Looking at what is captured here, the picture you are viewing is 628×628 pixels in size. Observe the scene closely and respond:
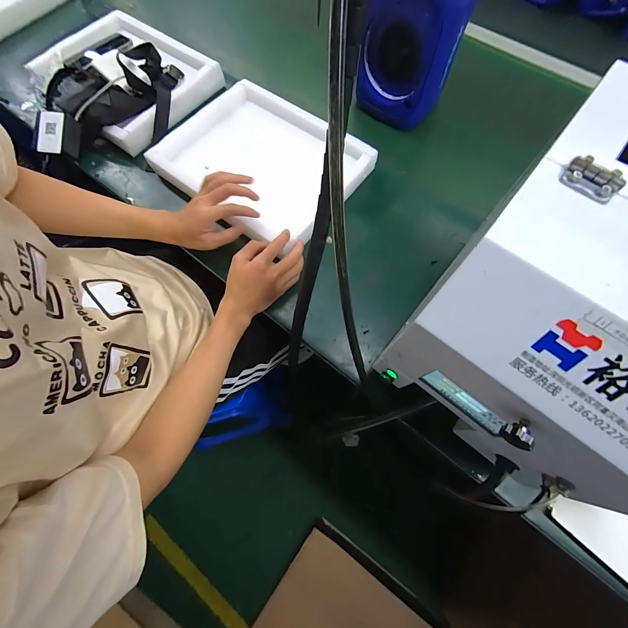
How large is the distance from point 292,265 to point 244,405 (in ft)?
1.266

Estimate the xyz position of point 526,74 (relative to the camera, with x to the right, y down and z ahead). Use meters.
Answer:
(0.567, -0.641, 0.779)

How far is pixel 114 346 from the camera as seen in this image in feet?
1.176

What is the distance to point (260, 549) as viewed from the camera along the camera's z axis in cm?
106.2

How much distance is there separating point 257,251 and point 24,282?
281 millimetres

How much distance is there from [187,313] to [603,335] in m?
0.537

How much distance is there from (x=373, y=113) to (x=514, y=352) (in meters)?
0.650

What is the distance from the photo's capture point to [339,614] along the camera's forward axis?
102.4cm

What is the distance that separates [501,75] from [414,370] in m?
0.945

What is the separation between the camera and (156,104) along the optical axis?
60.7 cm

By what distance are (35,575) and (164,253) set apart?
51.0 centimetres

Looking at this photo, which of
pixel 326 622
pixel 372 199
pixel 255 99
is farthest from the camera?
pixel 326 622

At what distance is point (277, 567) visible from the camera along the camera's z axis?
3.343 ft

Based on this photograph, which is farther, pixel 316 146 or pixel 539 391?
pixel 316 146

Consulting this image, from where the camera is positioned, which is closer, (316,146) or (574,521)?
(574,521)

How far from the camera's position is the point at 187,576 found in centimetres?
102.0

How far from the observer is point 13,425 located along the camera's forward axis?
0.720 feet

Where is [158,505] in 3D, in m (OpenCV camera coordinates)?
(-0.610, 0.752, 1.144)

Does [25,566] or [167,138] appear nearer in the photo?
[25,566]

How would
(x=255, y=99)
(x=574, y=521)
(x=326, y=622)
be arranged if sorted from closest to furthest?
1. (x=574, y=521)
2. (x=255, y=99)
3. (x=326, y=622)

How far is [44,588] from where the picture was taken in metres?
0.203

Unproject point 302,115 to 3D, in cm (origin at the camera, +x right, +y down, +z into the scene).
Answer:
(-2.4, -41.2, 60.5)

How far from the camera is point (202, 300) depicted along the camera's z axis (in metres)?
0.559
